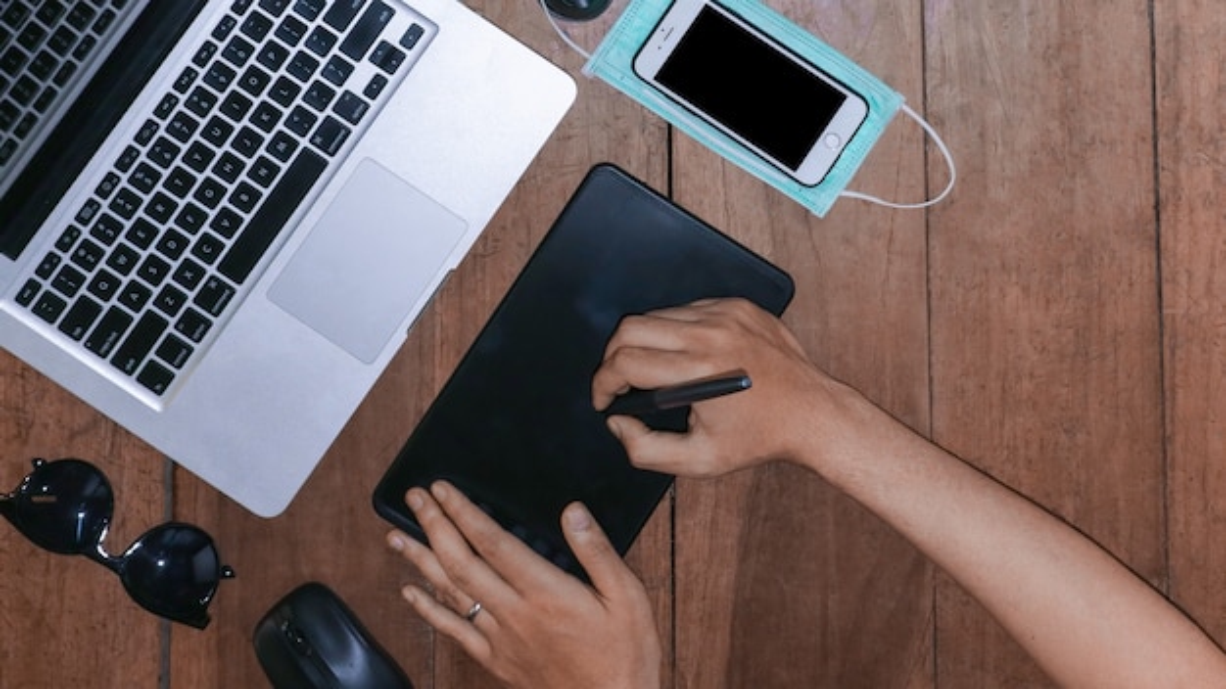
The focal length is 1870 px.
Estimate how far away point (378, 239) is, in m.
1.092
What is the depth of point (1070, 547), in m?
1.070
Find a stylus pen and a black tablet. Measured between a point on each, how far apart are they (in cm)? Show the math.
Stylus pen: at (678, 394), depth: about 102.4 cm
Black tablet: at (555, 361), depth: about 110.9 cm
Gap in the image plane: about 7.2 cm
Depth gap = 110.9 - 102.4 = 8.5 cm
Straight-line distance = sqrt(gap in the image plane^2 + depth gap^2) = sqrt(7.2^2 + 8.5^2) = 11.1 cm
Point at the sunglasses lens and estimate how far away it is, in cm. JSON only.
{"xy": [173, 572], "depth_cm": 109.9}
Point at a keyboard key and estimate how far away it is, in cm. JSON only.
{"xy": [273, 216], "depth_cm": 107.4}
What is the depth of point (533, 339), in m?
1.109
